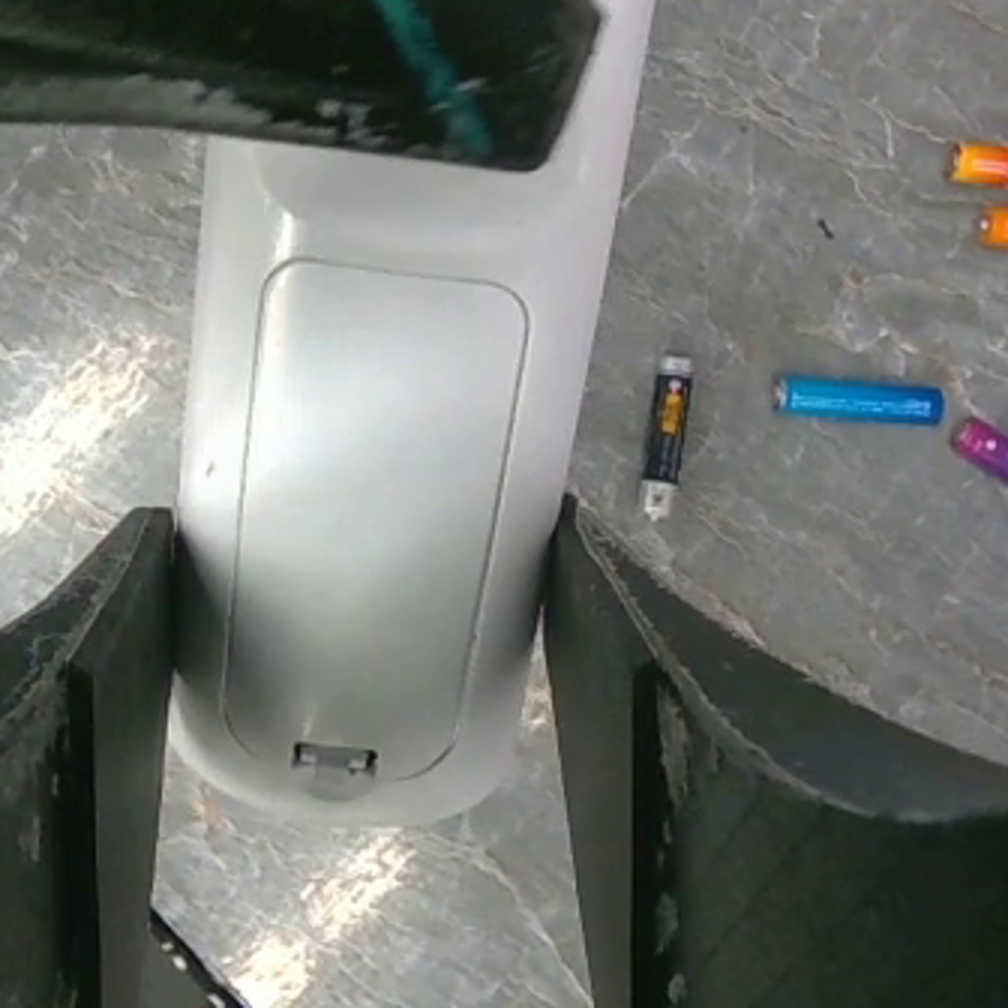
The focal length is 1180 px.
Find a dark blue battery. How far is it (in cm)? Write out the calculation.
Pixel: (895, 403)
Edge pixels: (774, 394), (944, 408)
Apparent size = sqrt((944 - 774)**2 + (408 - 394)**2) = 171 px
Physical size ~ 4.4 cm
Depth = focal length * physical size / apparent size = 1180 * 4.4 / 171 = 30.4 cm
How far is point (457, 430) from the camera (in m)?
0.124
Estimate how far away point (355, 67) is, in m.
0.075
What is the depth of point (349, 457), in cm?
12.4
